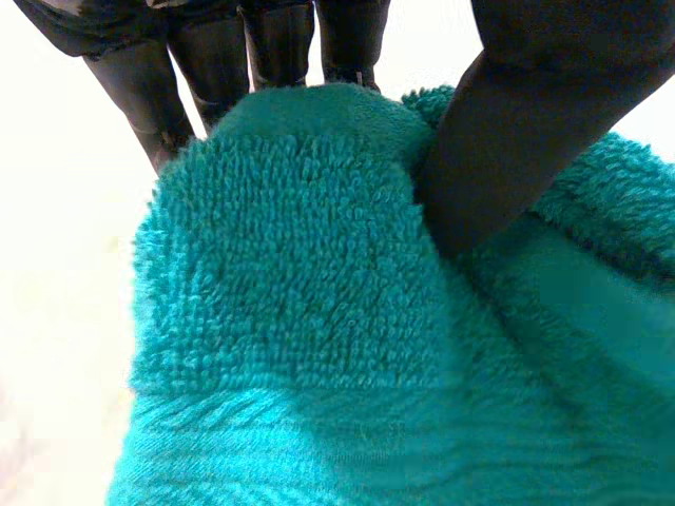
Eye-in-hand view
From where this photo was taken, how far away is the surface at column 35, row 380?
The surface at column 35, row 380 has a depth from the camera of 46.8 centimetres.
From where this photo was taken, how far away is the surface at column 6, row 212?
The surface at column 6, row 212 has a depth from the camera of 48.6 centimetres.
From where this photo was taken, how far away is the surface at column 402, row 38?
The surface at column 402, row 38 has a depth from the camera of 65.6 centimetres.
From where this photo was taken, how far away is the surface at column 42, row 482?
The surface at column 42, row 482 has a depth from the camera of 45.6 centimetres.
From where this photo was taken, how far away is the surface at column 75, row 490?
The surface at column 75, row 490 has a depth from the camera of 46.2 centimetres.
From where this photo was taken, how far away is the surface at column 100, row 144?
The surface at column 100, row 144 has a depth from the camera of 52.3 centimetres.
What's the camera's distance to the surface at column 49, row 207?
Seen from the camera, the surface at column 49, row 207 lies at a depth of 49.8 centimetres.
